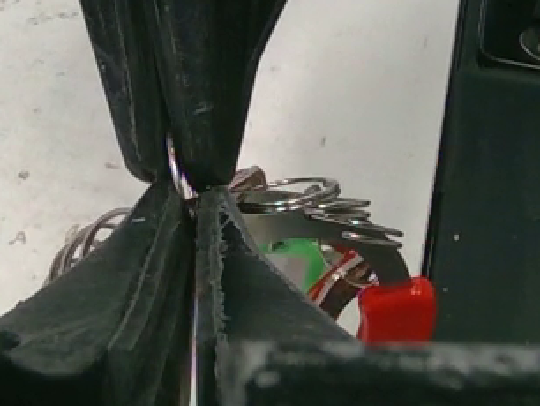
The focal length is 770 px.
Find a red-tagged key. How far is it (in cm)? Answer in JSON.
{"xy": [397, 309], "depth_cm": 16.9}
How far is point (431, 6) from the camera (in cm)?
46.0
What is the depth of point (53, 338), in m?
0.07
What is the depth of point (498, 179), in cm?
37.0
